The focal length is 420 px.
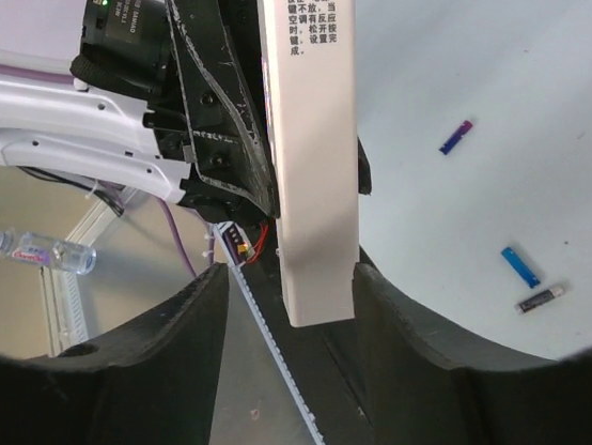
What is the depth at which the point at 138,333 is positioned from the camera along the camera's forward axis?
8.5cm

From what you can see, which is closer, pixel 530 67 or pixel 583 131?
pixel 583 131

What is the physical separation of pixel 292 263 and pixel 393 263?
1.092 feet

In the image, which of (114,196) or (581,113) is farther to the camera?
(114,196)

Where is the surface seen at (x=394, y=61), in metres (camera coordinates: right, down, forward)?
(0.130, -0.211, 0.548)

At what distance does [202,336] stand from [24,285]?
1069 mm

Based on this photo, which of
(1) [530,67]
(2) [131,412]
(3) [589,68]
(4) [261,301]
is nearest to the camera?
(2) [131,412]

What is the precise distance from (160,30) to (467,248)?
0.342 meters

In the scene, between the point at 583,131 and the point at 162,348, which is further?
the point at 583,131

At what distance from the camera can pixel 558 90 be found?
1.377 ft

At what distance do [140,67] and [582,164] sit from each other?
390 millimetres

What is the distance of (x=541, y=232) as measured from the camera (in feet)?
1.286

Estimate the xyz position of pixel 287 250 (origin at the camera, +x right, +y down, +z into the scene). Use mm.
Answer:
(-3, 10, 154)

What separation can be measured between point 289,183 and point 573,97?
1.306 ft

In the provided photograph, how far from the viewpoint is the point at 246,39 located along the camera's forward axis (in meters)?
0.205

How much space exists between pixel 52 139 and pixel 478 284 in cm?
44.3

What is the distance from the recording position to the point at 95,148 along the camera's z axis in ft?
1.383

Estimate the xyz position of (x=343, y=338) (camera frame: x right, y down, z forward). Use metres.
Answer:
(0.053, 0.131, 0.471)

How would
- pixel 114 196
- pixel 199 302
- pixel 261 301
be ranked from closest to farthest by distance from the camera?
pixel 199 302 → pixel 261 301 → pixel 114 196

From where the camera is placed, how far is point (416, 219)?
46.8cm

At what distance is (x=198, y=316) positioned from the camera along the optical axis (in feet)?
0.329

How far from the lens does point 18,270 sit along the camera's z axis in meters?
1.007

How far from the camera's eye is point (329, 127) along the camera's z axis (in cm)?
14.0
